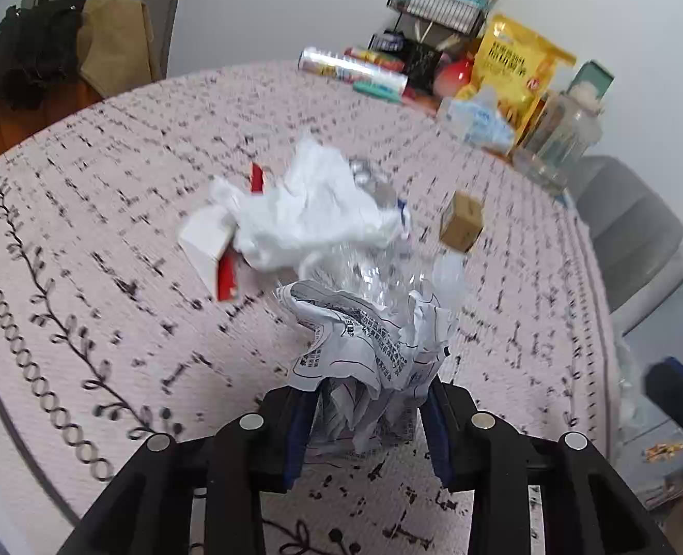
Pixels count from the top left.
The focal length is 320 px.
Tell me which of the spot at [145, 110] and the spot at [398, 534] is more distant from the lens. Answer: spot at [145, 110]
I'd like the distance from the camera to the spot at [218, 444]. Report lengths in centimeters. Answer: 6.6
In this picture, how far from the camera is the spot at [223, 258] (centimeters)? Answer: 16.5
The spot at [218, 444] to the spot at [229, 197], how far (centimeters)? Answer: 11.0
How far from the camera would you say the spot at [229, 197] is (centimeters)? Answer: 14.1
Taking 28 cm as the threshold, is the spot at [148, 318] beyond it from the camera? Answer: no
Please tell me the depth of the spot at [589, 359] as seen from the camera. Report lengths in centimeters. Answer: 22.3
